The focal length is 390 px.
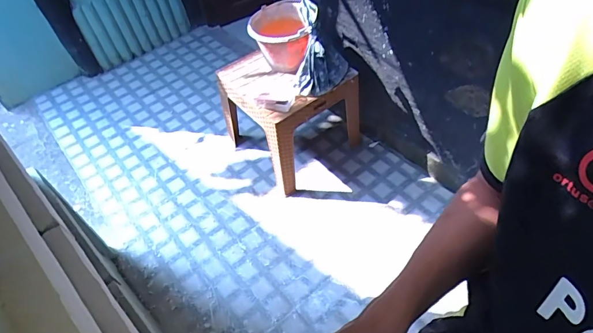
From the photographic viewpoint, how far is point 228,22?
8.271ft

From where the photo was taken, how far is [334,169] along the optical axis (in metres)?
1.889

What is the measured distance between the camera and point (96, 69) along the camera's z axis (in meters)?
2.165

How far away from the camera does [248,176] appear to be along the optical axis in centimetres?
185.7

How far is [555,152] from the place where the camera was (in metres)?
0.260

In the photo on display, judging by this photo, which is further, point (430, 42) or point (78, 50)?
point (78, 50)

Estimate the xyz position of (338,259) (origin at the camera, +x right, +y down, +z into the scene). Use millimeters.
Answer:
(171, 382, 1587)

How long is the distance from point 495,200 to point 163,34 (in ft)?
7.176

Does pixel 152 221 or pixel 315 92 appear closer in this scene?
pixel 315 92

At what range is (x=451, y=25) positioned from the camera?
1293mm

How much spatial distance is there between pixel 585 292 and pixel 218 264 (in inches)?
56.44

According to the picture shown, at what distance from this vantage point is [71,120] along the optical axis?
201.4 cm

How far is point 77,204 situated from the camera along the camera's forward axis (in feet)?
5.626

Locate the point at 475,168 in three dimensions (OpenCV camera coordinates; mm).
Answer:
(728, 8, 1579)

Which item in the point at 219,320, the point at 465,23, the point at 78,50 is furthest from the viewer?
the point at 78,50

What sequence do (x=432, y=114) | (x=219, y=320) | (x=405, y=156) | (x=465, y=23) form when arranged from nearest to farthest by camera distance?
(x=465, y=23) < (x=219, y=320) < (x=432, y=114) < (x=405, y=156)

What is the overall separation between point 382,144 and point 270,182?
573 mm

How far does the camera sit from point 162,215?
172.2 cm

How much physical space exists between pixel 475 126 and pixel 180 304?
1306 millimetres

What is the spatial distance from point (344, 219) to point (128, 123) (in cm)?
122.7

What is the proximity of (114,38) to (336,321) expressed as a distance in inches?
73.05

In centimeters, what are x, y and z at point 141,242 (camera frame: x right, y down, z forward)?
(-65.2, 32.0, 162.3)
